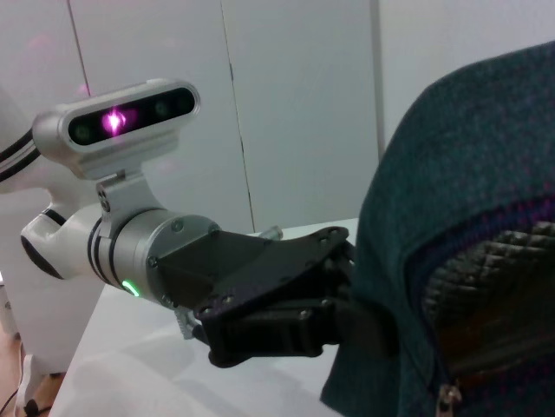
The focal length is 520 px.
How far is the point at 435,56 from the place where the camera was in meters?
0.964

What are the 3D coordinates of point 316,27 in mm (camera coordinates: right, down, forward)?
(78, -437, 1256)

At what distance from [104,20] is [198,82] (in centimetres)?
25.3

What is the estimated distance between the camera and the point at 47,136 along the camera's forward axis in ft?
0.922

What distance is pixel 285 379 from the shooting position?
0.415 m

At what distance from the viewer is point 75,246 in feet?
1.180

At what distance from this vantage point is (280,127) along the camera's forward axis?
134.9 centimetres

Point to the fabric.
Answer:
(468, 175)

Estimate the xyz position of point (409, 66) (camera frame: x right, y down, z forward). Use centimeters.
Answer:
(26.3, -30.1, 109.9)

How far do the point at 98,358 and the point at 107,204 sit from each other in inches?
7.92

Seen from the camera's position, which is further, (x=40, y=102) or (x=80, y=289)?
(x=80, y=289)

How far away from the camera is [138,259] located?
298 mm

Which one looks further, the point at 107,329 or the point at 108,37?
the point at 108,37

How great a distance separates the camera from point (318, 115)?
1.337 metres

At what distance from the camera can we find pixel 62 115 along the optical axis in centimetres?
27.1

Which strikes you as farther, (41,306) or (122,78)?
(41,306)

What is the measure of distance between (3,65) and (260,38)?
2.082 ft

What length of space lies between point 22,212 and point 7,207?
44mm
